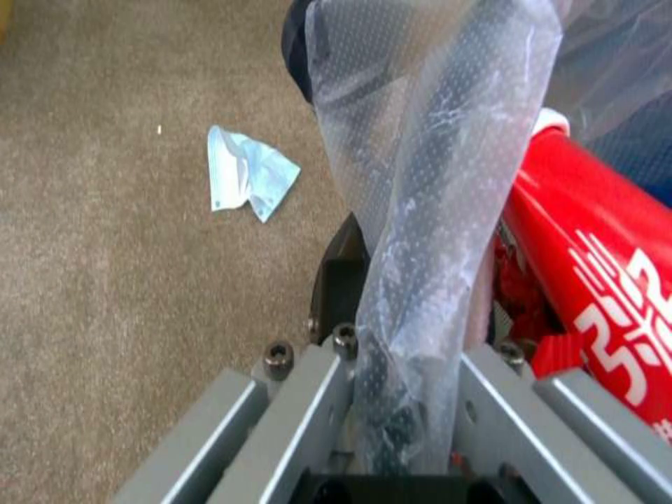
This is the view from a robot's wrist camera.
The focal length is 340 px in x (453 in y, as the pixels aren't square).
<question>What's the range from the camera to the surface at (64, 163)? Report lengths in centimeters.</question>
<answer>45.0 cm, roughly.</answer>
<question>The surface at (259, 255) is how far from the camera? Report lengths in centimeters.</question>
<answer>45.3 cm, roughly.</answer>
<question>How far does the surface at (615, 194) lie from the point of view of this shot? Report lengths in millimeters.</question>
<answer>93 mm or so.</answer>
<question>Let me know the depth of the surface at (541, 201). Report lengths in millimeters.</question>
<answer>The camera is 97 mm from the surface at (541, 201).</answer>
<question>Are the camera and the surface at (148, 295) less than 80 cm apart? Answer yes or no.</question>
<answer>yes</answer>
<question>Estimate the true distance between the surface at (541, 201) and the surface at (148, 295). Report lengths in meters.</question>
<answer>It's about 0.429 m.</answer>
